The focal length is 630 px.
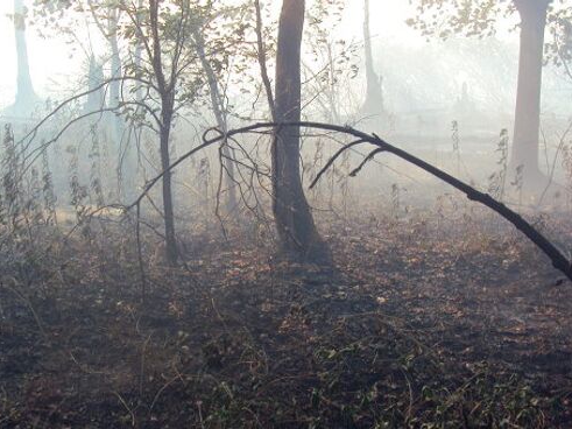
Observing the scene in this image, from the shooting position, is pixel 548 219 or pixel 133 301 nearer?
pixel 133 301

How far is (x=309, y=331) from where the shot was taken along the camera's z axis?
203 inches

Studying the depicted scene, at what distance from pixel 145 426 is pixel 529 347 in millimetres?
2974

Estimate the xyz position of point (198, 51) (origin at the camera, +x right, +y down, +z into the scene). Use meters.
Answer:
(-1.17, -2.17, 8.39)

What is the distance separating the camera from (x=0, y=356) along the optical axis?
15.3 feet

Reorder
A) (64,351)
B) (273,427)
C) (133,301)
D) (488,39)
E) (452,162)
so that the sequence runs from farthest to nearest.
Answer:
(488,39)
(452,162)
(133,301)
(64,351)
(273,427)

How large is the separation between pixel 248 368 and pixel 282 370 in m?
0.25

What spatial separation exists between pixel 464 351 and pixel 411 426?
4.31 ft

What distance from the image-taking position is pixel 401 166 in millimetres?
17344

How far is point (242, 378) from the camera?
4.39 meters

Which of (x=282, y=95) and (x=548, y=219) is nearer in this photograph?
(x=282, y=95)

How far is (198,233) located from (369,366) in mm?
4680

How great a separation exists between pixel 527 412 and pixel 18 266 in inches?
182

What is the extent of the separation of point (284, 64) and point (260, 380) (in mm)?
4555

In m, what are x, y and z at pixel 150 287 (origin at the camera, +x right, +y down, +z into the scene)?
(-1.33, 0.72, 6.18)

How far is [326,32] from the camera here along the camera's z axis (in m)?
13.5

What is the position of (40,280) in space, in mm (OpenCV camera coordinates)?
(-2334, 625, 5912)

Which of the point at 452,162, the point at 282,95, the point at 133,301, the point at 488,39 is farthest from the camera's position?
the point at 488,39

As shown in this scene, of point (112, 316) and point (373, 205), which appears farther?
point (373, 205)

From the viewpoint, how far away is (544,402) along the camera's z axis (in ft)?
13.2

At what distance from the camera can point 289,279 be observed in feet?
21.4

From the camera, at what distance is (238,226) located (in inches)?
337

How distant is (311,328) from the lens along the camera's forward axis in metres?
5.22
